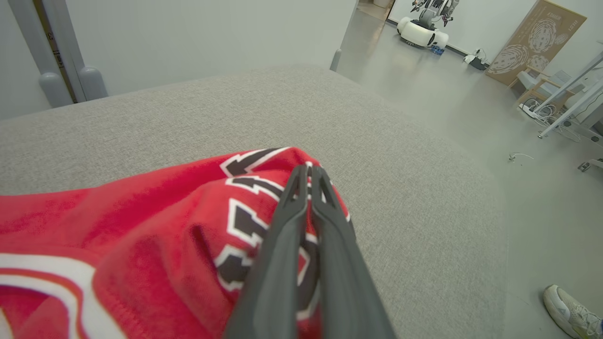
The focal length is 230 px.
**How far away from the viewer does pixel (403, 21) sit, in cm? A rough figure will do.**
291cm

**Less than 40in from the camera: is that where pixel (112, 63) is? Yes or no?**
yes

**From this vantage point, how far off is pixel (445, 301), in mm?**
188mm

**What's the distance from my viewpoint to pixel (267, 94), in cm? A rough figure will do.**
34cm

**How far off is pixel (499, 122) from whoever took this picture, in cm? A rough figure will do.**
195cm

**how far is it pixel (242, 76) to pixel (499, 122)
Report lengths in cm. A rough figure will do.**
242cm

